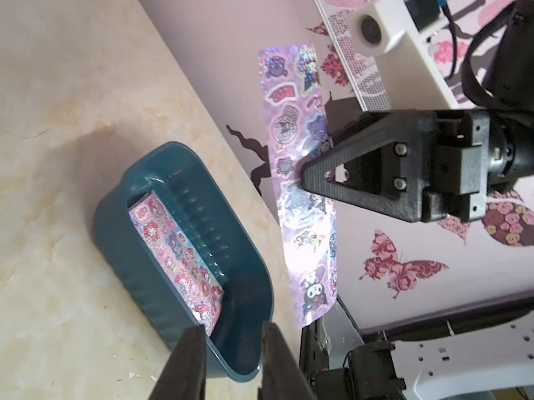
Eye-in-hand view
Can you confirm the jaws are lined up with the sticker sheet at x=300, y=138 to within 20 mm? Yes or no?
No.
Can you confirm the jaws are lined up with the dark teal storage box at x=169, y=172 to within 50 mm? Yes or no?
No.
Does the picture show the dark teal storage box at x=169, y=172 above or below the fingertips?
The dark teal storage box at x=169, y=172 appears above the fingertips in the picture.
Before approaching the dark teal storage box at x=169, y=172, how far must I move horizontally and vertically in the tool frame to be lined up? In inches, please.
Go 3.0 in left and 4.2 in down.
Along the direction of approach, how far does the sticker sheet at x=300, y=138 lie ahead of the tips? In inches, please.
I'd say 4.9 in.
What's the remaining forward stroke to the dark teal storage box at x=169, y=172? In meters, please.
About 0.305 m along the axis.
